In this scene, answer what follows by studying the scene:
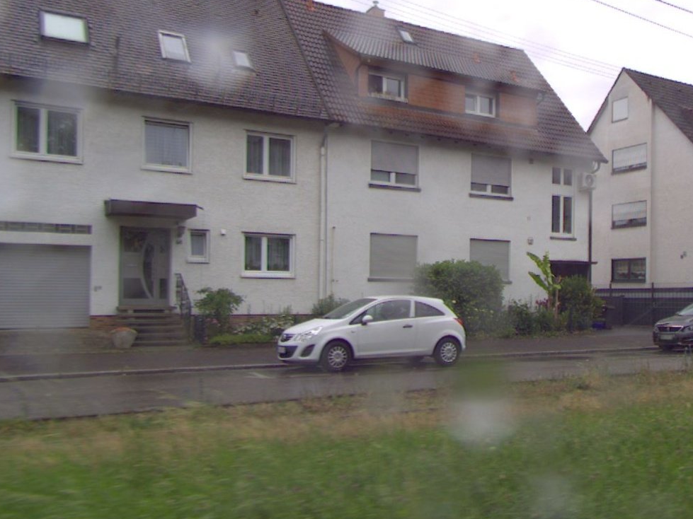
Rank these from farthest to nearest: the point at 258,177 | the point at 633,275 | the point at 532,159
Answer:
the point at 633,275 > the point at 532,159 > the point at 258,177

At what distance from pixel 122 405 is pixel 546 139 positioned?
16607mm

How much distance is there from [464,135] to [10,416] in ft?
50.3

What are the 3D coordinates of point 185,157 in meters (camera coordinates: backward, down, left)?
(-20.40, -2.75, 4.41)

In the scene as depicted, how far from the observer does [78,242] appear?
19568mm

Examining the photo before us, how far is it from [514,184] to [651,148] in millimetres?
12207

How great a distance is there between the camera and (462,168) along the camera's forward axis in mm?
24024

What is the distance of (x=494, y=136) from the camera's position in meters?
24.3

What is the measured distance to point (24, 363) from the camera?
14.0m

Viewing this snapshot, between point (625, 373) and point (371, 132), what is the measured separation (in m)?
13.7

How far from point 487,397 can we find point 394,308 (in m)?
5.72

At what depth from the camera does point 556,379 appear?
33.1ft

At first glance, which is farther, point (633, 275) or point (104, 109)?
point (633, 275)

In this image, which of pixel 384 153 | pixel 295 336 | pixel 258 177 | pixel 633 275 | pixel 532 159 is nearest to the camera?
pixel 295 336

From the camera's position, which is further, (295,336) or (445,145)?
(445,145)

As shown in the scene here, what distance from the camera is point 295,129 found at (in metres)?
21.7

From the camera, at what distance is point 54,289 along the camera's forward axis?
761 inches

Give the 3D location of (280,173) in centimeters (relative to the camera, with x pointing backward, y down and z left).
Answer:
(-2150, -247, 192)

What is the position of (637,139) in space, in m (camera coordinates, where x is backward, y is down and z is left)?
(-33.58, -5.82, -14.62)

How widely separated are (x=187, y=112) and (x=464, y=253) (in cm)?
995

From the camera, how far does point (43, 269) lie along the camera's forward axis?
19.2 metres

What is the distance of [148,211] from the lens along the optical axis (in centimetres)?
1994

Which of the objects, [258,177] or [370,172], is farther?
[370,172]
